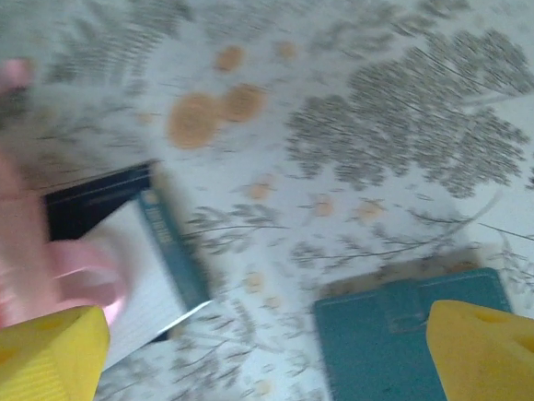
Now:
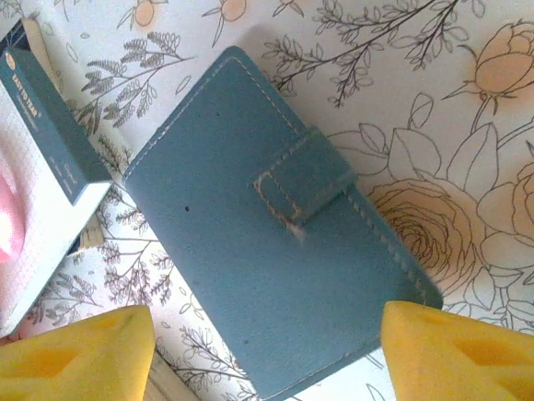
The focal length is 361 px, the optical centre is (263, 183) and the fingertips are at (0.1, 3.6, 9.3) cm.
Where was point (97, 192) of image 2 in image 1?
[202, 306]
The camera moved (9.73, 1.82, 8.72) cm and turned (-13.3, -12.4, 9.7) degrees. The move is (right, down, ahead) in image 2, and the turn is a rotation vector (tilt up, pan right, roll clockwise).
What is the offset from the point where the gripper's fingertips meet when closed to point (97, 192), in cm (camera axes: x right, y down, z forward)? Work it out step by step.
Match in image 1: (202, 306)
Lens distortion: small
Without the rotation = (202, 306) rotated by (13.3, 12.4, -9.7) degrees = (295, 219)
Disparity in x = 295 - 97 = 198 px
Pixels from centre = 295 - 263 = 32 px
Depth = (focal length × move right - pixels from centre × move ahead) / disparity = (361 × 9.73 - 32 × 8.72) / 198 = (3512.53 - 279.04) / 198 = 3233.49 / 198 = 16.3 cm
Right of the camera = (x - centre x) × depth / focal length = (97 - 263) × 16.3 / 361 = -7.5 cm
Down from the camera = (y - centre y) × depth / focal length = (192 - 183) × 16.3 / 361 = 0.4 cm
From the fingertips = (right, down, depth) - fingertips = (-7.5, 0.4, 16.3) - (0.1, 3.6, 9.3) = (-7.6, -3.2, 7.0) cm
Between the fingers? no
